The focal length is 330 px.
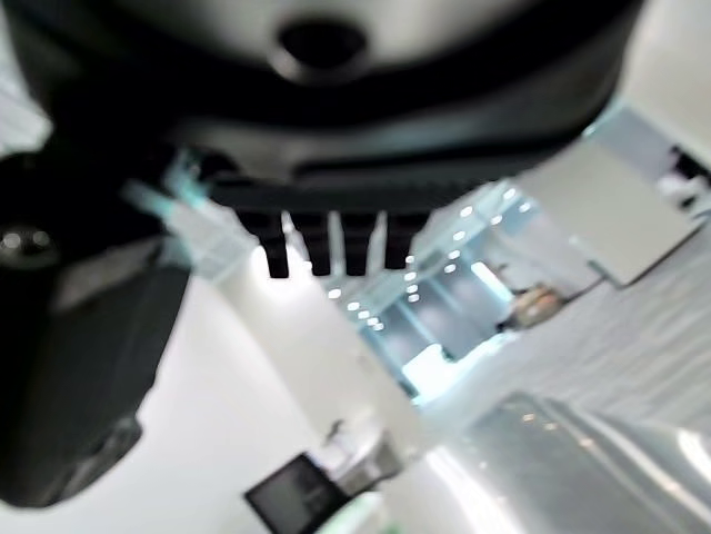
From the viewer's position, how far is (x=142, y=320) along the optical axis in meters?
0.08

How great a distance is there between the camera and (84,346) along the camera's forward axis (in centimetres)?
6.8

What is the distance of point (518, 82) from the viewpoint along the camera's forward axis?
0.162ft

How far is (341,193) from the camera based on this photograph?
67 mm

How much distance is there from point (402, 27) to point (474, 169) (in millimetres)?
26

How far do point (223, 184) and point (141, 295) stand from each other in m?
0.03

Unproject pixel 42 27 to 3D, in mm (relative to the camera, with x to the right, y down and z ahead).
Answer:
(-40, -32, 42)

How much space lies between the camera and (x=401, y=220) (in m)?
0.10

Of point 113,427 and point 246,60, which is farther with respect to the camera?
point 113,427

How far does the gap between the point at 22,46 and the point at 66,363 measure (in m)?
0.05

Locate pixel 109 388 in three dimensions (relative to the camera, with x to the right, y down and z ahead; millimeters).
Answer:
(-58, 26, 80)

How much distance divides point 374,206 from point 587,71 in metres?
0.04

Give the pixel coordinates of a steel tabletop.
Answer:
(578, 468)

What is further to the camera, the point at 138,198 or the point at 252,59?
the point at 138,198

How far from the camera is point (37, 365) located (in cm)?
6.1

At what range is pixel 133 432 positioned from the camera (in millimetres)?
99

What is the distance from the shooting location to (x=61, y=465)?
0.256 ft
